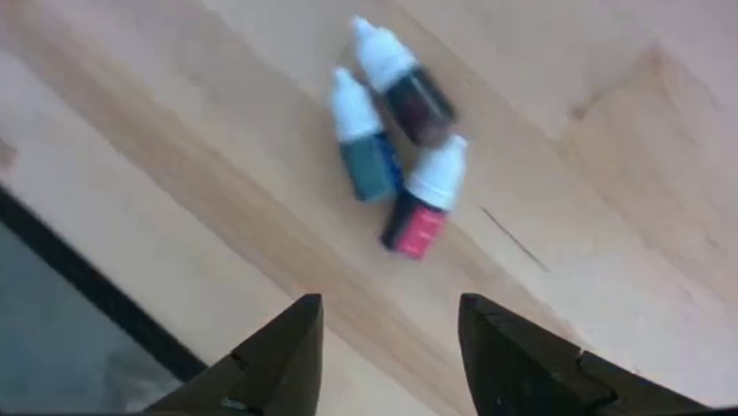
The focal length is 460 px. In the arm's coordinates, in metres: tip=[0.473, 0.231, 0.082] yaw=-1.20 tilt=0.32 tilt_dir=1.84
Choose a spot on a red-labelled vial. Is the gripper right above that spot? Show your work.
Red-labelled vial: at (426, 200)
Going straight down, the gripper lands at: (442, 232)
Gap right in the image ~ -0.006 m
Gap up in the image ~ 0.012 m
Image right, in the arm's axes = (cos(yaw), sin(yaw)) = (cos(-1.20), sin(-1.20)) = (0.362, -0.932)
Image up, in the arm's axes = (-sin(yaw), cos(yaw)) = (0.932, 0.362)
Move = gap right * image right + gap up * image up = -0.006 * (0.362, -0.932) + 0.012 * (0.932, 0.362) = (0.009, 0.010) m
Target = tip + move = (0.473, 0.231) + (0.009, 0.010) = (0.482, 0.241) m
Length of the move = sqrt(0.009**2 + 0.010**2) = 0.013 m
Lined up (within 0.02 m)? 0.013 < 0.02, so yes
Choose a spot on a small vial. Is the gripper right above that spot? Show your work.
Small vial: at (417, 102)
Going straight down, the gripper lands at: (442, 232)
Gap right in the image ~ -0.011 m
Gap up in the image ~ 0.046 m
Image right, in the arm's axes = (cos(yaw), sin(yaw)) = (cos(-1.20), sin(-1.20)) = (0.362, -0.932)
Image up, in the arm's axes = (-sin(yaw), cos(yaw)) = (0.932, 0.362)
Move = gap right * image right + gap up * image up = -0.011 * (0.362, -0.932) + 0.046 * (0.932, 0.362) = (0.039, 0.027) m
Target = tip + move = (0.473, 0.231) + (0.039, 0.027) = (0.512, 0.258) m
Length of the move = sqrt(0.039**2 + 0.027**2) = 0.047 m
Lined up (within 0.02 m)? 0.047 >= 0.02, so no
